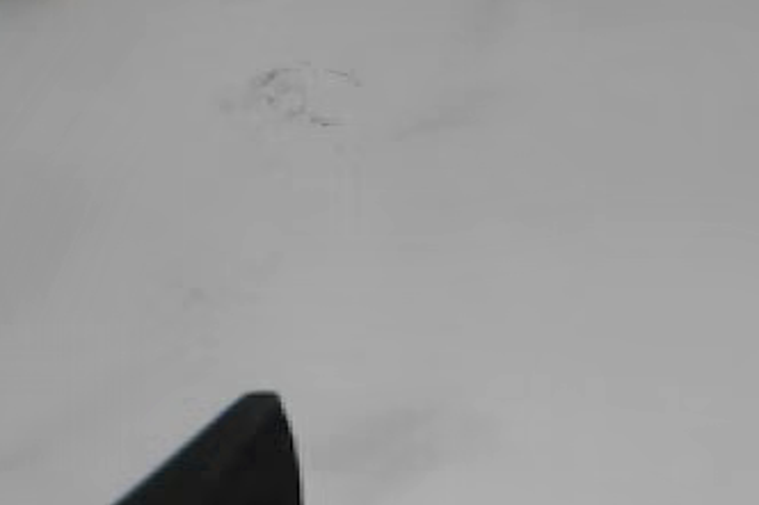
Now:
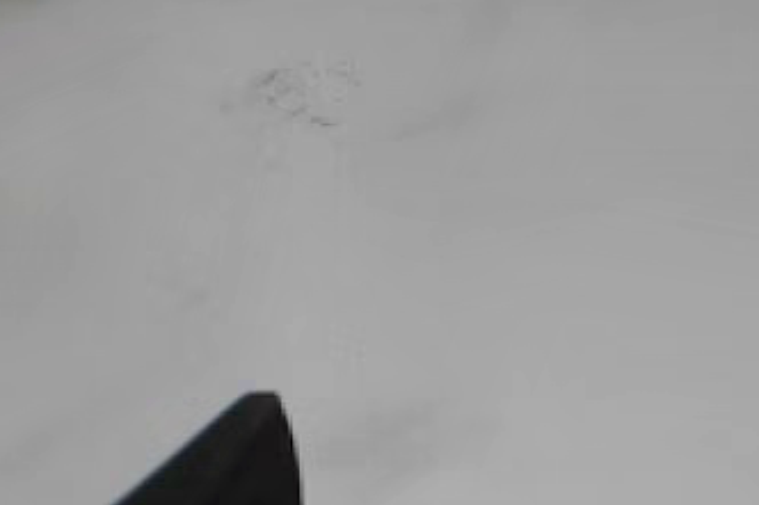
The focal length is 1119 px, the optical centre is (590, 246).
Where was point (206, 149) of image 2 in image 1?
[205, 150]
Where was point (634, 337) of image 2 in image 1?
[632, 337]
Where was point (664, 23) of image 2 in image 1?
[662, 24]
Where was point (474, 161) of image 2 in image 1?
[473, 161]
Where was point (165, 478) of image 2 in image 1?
on the gripper
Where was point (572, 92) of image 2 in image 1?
[571, 92]
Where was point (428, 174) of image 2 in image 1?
[427, 175]
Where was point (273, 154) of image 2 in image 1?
[272, 154]
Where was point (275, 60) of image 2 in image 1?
[274, 60]
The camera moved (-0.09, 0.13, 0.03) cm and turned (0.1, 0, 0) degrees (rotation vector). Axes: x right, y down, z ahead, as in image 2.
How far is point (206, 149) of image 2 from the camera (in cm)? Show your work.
Same point in image 1: (205, 150)
Lens distortion: small
With the camera's turn undone = (205, 150) rotated by (-0.1, 0, 0) degrees = (205, 152)
Parallax in y = 152 − 149 = 3 px, too small to triangulate
Estimated depth ≈ 47.2 cm
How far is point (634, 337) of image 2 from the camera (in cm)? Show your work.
Same point in image 1: (632, 337)
Lens distortion: small
With the camera's turn undone = (632, 337) rotated by (-0.1, 0, 0) degrees = (632, 339)
Parallax in x = 632 − 634 = -2 px, too small to triangulate
Estimated depth ≈ 38.7 cm
